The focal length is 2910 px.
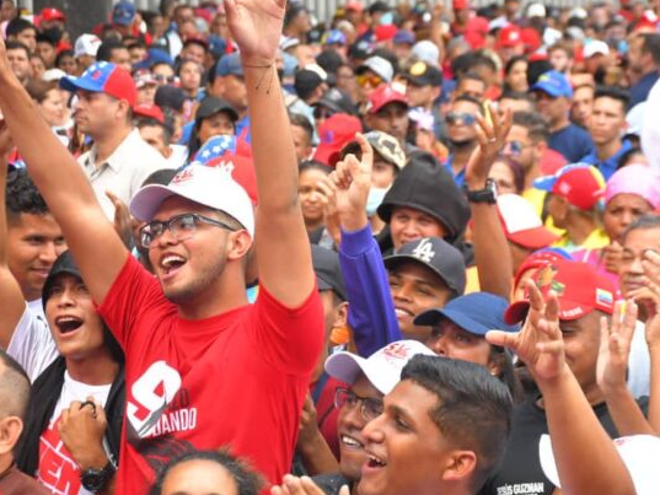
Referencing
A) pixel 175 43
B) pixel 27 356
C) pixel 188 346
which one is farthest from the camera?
pixel 175 43

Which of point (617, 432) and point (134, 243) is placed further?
point (134, 243)

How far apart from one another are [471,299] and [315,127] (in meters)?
10.4

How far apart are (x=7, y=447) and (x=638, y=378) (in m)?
3.13

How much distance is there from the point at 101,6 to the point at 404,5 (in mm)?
5967

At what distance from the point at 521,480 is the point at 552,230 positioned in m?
6.12

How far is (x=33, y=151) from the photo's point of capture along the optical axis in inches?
319

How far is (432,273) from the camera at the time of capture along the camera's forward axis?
35.0 ft

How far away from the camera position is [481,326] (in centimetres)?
938

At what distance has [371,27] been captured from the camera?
123 ft

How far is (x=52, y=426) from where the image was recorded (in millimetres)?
8711

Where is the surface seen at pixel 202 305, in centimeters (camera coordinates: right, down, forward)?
(-35, 16, 791)

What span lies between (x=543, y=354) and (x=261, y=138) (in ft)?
3.73

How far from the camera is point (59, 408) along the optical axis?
29.1 ft

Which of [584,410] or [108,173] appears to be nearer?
[584,410]

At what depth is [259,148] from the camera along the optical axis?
730 cm

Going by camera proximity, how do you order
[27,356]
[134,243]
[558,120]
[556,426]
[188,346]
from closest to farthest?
[556,426] < [188,346] < [27,356] < [134,243] < [558,120]

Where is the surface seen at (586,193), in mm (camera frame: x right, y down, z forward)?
(1272, -268, 14408)

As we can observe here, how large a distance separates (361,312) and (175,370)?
6.91 feet

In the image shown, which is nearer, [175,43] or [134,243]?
[134,243]

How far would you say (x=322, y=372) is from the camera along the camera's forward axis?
963 cm

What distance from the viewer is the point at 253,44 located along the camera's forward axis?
7318 millimetres

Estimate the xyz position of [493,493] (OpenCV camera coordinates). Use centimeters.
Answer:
(47, 70, 834)
